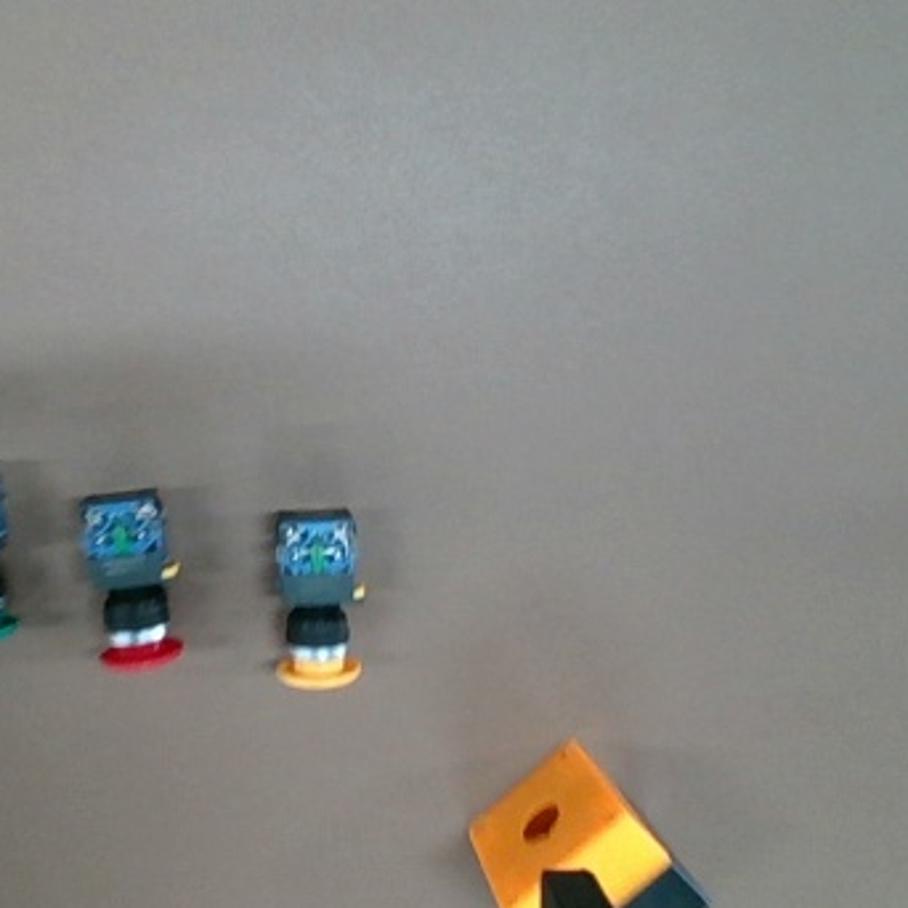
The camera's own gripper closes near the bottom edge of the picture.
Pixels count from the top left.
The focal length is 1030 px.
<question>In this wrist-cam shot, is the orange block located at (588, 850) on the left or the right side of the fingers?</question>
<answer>right</answer>
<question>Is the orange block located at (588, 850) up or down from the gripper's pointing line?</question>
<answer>down</answer>
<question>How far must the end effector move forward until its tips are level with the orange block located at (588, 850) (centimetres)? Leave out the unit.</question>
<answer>26.8</answer>
